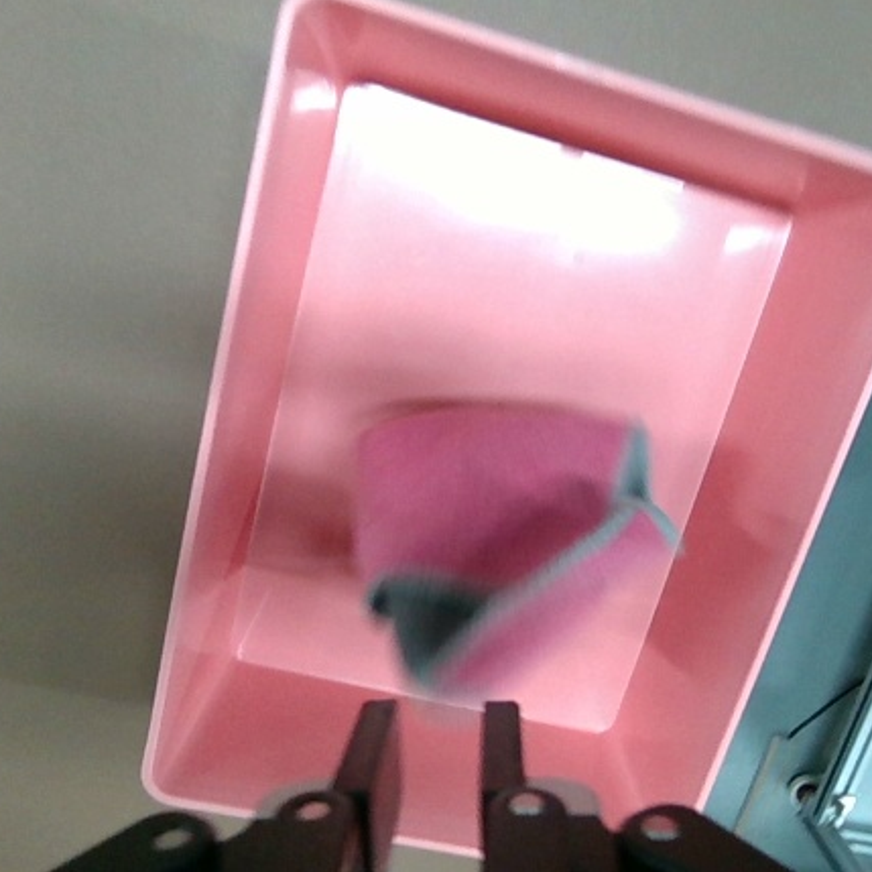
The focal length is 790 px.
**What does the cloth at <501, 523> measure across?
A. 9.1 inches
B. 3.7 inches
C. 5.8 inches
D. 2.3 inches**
C

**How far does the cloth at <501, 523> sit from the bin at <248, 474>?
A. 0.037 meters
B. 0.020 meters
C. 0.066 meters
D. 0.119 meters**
D

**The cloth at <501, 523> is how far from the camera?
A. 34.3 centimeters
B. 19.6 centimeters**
A

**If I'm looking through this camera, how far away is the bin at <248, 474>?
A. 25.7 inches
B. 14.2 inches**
B

